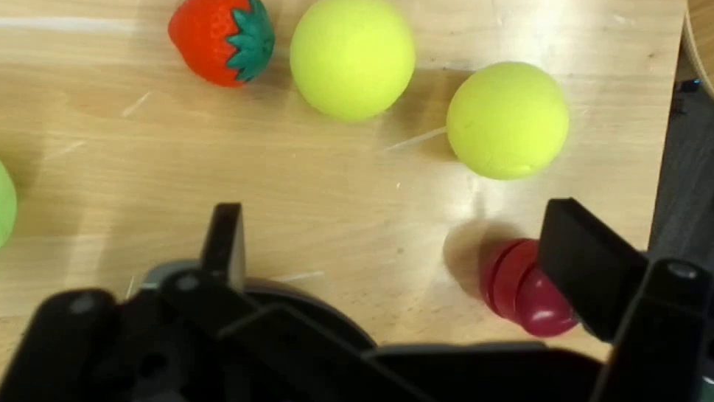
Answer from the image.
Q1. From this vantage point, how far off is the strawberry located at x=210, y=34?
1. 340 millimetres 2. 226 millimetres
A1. 2.

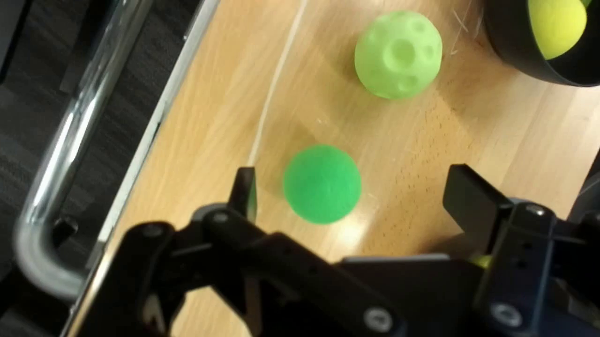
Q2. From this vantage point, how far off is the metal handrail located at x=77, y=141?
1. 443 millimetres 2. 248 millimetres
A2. 2.

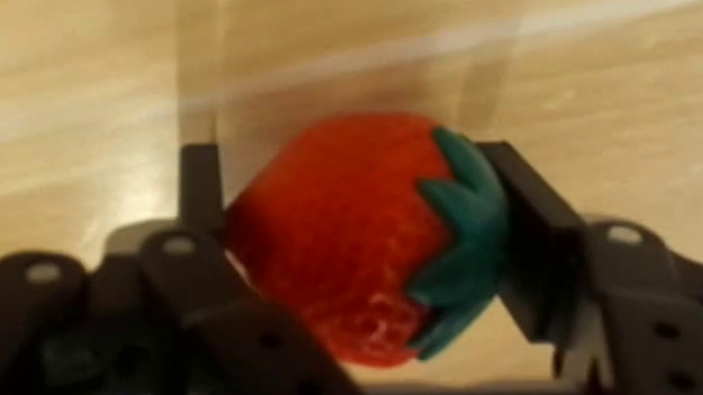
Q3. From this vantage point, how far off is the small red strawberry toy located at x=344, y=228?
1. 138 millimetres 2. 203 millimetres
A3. 1.

